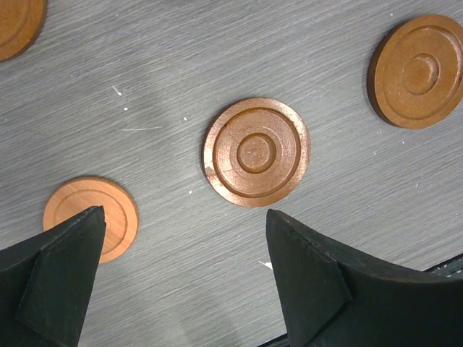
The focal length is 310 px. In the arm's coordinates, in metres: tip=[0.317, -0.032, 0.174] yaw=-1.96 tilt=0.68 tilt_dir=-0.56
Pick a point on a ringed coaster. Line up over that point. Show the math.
Ringed coaster: at (256, 147)
Where the gripper would land: (164, 160)
Error right in the picture ≈ 0.091 m
Error up in the picture ≈ 0.011 m
Picture right, in the arm's axes = (cos(yaw), sin(yaw)) = (cos(-1.96), sin(-1.96)) = (-0.379, -0.925)
Picture up, in the arm's axes = (-sin(yaw), cos(yaw)) = (0.925, -0.379)
Move = error right · picture right + error up · picture up = 0.091 · (-0.379, -0.925) + 0.011 · (0.925, -0.379) = (-0.024, -0.088) m
Goal = tip + move = (0.317, -0.032) + (-0.024, -0.088) = (0.293, -0.120) m
Length of the move = √((-0.024)² + (-0.088)²) = 0.091 m
Lined up before moving (within 0.02 m)? 0.091 ≥ 0.02, so no
